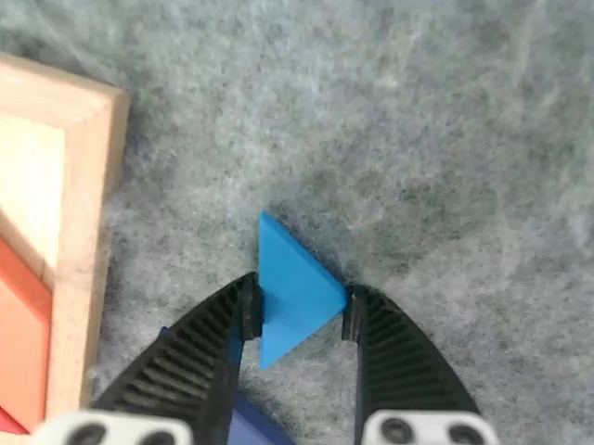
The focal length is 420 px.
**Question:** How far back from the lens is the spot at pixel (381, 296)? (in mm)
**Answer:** 112

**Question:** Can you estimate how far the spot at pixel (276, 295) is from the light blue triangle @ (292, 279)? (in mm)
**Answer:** 7

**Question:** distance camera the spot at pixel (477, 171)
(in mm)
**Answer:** 106

